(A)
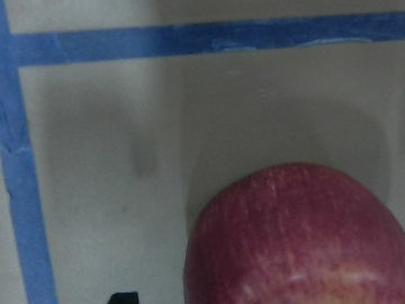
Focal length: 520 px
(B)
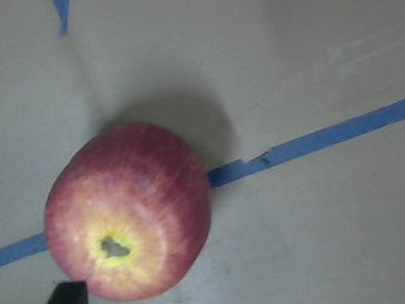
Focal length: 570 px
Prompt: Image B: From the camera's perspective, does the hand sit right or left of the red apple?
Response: right

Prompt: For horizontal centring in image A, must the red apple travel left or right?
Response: left

